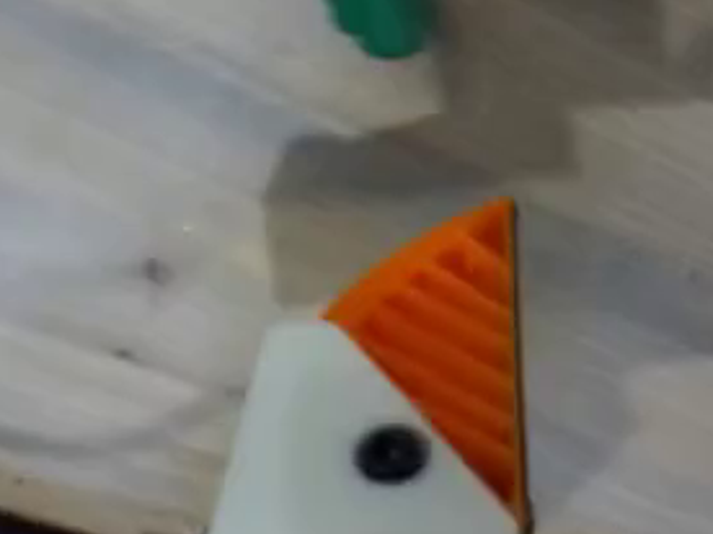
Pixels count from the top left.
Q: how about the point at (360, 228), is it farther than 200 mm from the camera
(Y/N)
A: Y
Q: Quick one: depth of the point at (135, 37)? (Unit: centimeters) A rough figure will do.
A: I'd estimate 24 cm.
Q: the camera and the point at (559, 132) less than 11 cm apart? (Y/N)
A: N
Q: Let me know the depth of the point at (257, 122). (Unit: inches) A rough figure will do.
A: Somewhere near 10 in.
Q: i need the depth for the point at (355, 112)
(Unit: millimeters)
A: Around 249 mm.
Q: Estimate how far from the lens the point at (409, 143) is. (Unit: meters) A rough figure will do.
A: Roughly 0.25 m.
